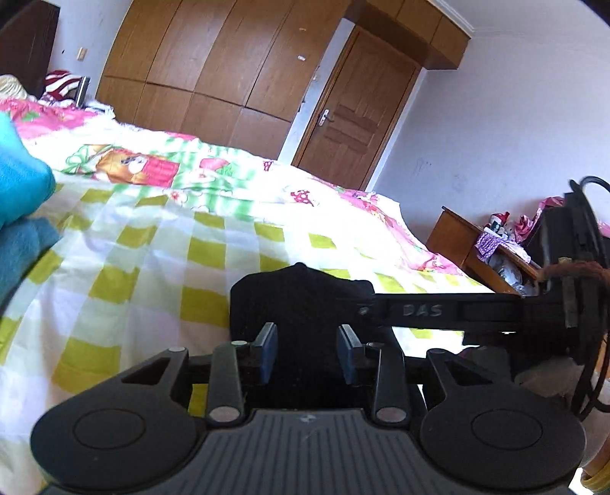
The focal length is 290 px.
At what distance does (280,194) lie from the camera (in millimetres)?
663

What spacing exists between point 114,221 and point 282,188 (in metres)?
0.501

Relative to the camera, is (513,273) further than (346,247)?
Yes

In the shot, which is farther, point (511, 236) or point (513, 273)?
point (511, 236)

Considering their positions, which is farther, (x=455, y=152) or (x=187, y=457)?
(x=455, y=152)

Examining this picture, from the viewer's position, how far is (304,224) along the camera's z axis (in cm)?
57.9

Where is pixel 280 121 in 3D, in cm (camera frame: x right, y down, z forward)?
(-20.7, -111.9, 202.2)

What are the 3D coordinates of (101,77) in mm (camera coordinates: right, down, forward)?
(-1581, -1437, 1377)

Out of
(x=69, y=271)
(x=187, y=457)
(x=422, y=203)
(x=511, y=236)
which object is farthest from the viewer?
(x=422, y=203)

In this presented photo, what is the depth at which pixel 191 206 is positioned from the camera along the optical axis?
476 mm

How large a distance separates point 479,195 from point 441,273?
4.846 feet

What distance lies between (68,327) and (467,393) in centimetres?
27.2

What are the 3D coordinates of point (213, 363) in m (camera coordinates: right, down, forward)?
(-0.030, 0.032, 0.084)

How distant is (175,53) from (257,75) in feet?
2.209

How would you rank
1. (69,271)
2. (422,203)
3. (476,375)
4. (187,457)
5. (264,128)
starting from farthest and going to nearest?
1. (422,203)
2. (264,128)
3. (69,271)
4. (476,375)
5. (187,457)

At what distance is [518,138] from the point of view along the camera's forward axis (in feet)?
4.853

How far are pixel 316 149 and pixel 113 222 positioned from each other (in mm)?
2643

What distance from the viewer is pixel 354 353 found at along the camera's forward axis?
10.2cm

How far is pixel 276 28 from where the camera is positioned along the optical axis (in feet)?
5.152

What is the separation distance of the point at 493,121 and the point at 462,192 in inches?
26.69

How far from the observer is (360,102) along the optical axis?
99.83 inches

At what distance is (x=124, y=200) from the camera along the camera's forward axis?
15.53 inches

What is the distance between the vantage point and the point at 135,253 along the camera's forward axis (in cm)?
30.2
